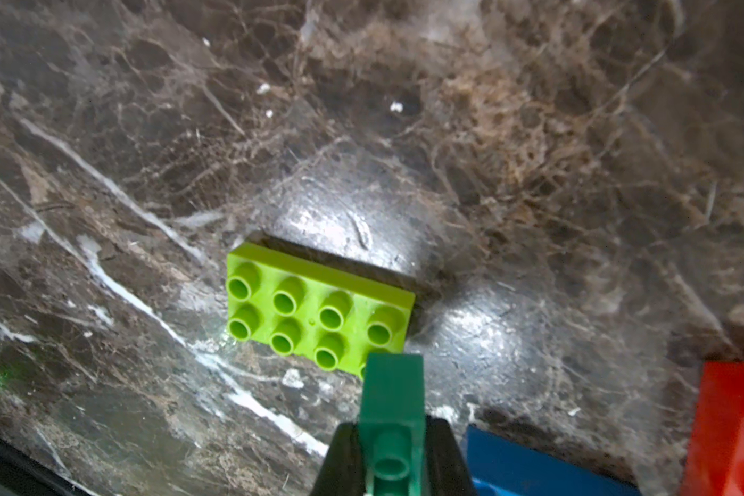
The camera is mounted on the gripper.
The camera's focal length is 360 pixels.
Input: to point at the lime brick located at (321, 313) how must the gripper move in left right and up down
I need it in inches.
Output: 0.9 in to the left and 0.6 in up, then it's aligned.
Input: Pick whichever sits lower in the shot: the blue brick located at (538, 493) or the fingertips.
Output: In the shot, the blue brick located at (538, 493) appears lower than the fingertips.
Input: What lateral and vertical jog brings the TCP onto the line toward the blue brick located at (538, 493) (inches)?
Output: Translate 1.9 in to the right and 1.5 in down.
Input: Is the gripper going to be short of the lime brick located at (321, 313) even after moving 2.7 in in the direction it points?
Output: Nope.
